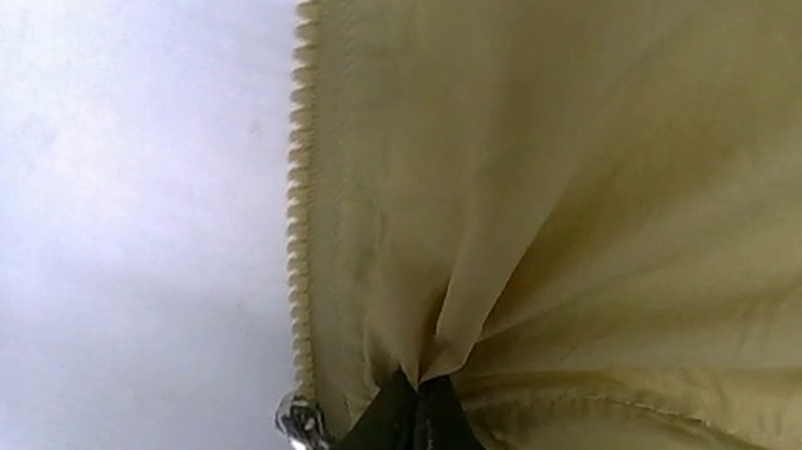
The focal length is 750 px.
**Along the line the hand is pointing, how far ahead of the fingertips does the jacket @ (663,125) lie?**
2.0 centimetres

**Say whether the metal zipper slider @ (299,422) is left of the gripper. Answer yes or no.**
yes

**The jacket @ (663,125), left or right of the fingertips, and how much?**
right by 4.1 centimetres

